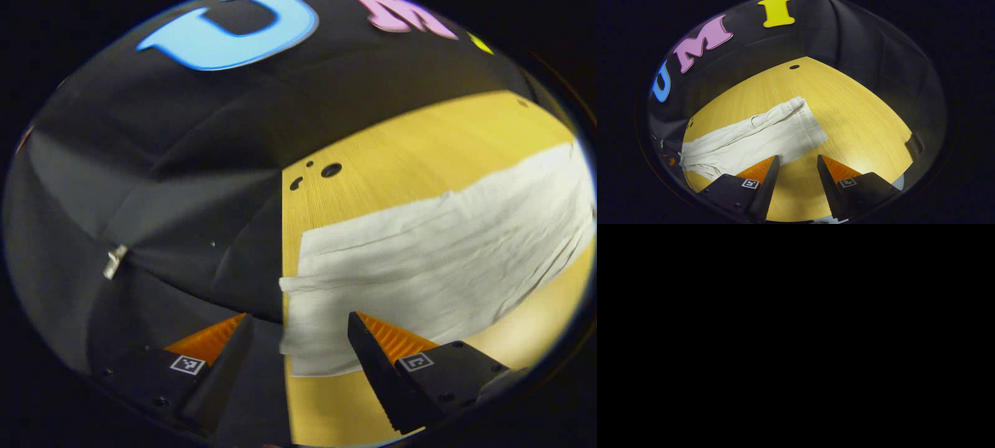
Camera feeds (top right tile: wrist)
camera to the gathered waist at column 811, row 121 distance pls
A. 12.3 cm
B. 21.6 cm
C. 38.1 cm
B. 21.6 cm
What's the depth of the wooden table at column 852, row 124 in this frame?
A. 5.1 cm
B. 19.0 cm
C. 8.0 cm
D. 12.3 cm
B. 19.0 cm
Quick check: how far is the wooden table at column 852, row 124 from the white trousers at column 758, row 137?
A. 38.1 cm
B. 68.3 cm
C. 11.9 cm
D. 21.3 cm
D. 21.3 cm
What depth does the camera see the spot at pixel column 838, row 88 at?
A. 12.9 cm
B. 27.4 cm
B. 27.4 cm
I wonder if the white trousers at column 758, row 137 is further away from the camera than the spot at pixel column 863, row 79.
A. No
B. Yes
A. No
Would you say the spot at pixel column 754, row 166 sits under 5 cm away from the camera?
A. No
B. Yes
A. No
